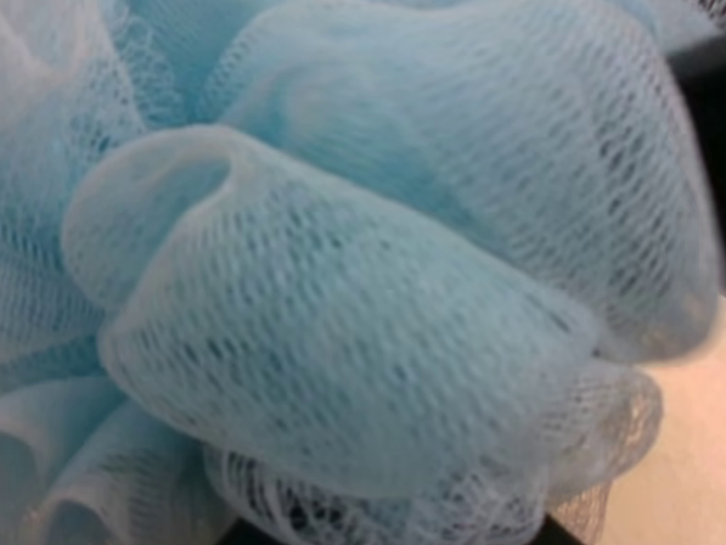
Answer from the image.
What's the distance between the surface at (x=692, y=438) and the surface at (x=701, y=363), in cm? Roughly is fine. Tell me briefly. 9 centimeters
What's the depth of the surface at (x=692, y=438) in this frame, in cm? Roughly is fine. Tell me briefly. Roughly 58 centimeters.
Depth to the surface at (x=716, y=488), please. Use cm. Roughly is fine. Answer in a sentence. The camera is 55 centimeters from the surface at (x=716, y=488).
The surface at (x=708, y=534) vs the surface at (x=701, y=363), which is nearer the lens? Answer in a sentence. The surface at (x=708, y=534) is closer.
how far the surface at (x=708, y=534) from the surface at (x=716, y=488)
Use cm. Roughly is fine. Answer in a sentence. I'd say 4 centimeters.
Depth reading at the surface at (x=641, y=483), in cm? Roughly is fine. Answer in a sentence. It's roughly 54 centimeters from the lens.
